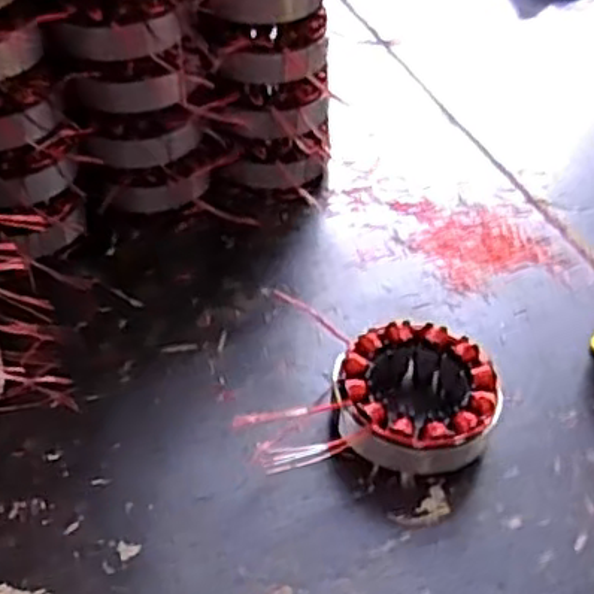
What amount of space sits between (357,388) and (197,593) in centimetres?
13.6

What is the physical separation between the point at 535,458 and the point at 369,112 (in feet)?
1.088

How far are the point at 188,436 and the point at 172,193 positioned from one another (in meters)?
0.194

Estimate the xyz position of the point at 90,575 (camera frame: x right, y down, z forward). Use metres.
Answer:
(-0.101, 0.136, 0.410)

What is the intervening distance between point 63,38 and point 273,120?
0.148 metres

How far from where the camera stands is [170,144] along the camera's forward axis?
57.1 centimetres

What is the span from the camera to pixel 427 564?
431 millimetres

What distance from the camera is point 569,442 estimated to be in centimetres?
49.4

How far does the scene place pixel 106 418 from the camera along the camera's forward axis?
48.2cm

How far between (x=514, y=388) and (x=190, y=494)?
200mm

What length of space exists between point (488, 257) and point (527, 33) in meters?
0.358

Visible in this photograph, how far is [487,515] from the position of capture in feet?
1.500

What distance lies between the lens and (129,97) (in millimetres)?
554

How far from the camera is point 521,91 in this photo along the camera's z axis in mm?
798

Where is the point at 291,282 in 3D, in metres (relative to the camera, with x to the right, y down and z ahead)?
(-0.004, -0.008, 0.578)

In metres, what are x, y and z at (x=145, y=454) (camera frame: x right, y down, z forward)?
(-0.083, 0.086, 0.466)

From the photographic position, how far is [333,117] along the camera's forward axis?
0.705 metres

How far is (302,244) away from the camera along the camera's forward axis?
60.5 cm
